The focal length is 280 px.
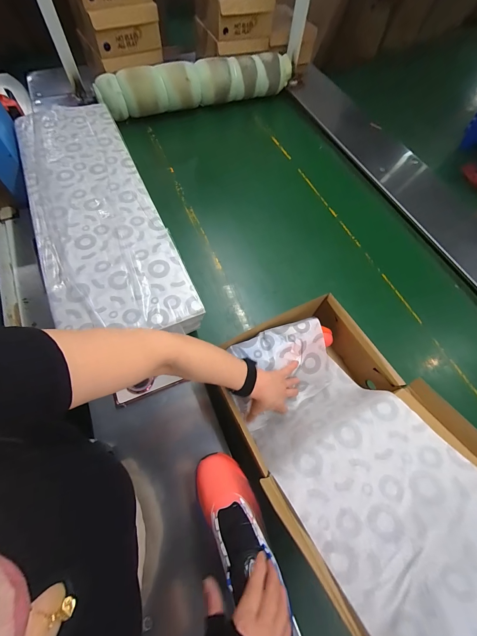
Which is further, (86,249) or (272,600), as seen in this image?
(86,249)

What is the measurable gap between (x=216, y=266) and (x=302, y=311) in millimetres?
301

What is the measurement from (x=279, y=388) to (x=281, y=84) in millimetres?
1325

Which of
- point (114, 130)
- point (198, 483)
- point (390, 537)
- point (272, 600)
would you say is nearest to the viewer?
point (272, 600)

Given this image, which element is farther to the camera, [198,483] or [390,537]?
[198,483]

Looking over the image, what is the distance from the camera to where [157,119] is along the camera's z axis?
1097 millimetres

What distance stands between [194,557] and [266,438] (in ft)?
0.952

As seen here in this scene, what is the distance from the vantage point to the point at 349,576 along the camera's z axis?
0.367 meters

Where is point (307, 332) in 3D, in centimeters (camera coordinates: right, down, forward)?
(14.7, 3.0, 59.1)

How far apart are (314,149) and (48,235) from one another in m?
0.992

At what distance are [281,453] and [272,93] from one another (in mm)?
1403

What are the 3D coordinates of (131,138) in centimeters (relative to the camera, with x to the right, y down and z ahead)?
(-40.7, -68.7, 105.0)

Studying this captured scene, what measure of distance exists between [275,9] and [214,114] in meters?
0.497

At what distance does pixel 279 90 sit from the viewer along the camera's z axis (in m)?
1.203

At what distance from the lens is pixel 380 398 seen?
0.529m

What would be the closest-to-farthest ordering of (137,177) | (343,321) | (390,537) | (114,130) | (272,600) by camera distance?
(272,600) → (390,537) → (343,321) → (137,177) → (114,130)

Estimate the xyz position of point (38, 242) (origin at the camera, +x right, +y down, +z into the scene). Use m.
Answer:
(-0.470, -0.178, 0.647)

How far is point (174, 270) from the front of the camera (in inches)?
25.05

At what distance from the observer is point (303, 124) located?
1105 mm

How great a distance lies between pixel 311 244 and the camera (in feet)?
2.950

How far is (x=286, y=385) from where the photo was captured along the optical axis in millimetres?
565

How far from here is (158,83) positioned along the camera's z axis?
1.042 metres

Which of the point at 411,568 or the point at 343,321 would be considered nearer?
the point at 411,568
